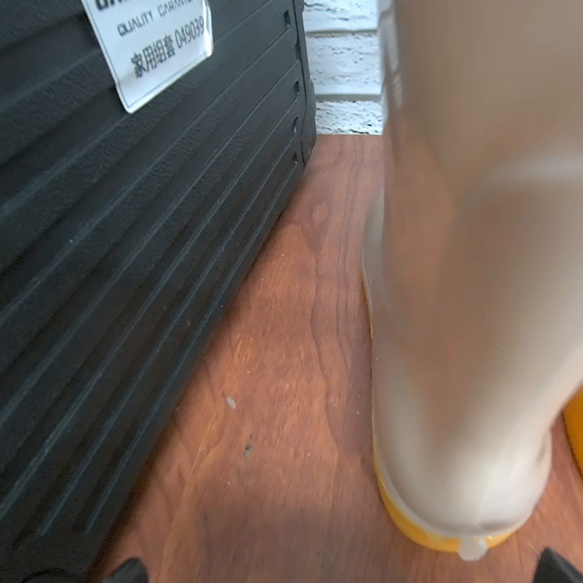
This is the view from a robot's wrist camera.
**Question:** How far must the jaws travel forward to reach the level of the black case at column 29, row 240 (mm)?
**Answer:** Something like 40mm.

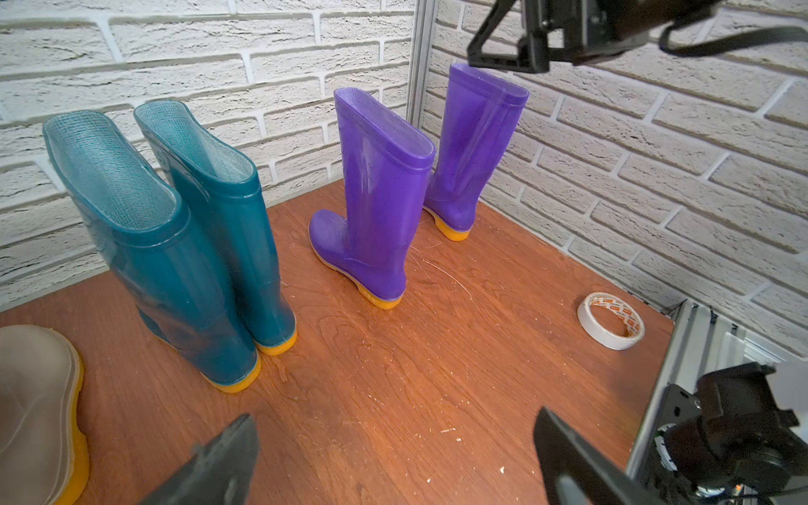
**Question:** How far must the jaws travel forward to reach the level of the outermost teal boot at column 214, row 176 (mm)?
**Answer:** Something like 164mm.

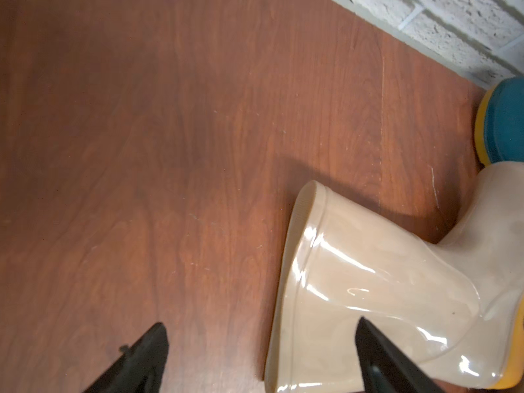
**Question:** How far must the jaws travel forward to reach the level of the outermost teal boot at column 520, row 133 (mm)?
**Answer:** Something like 247mm.

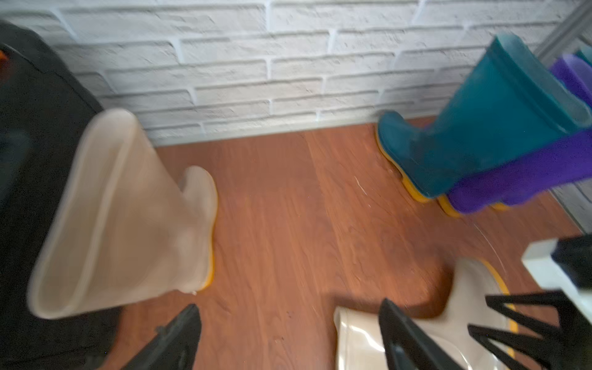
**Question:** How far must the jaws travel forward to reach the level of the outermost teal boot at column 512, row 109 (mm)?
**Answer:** Something like 266mm.

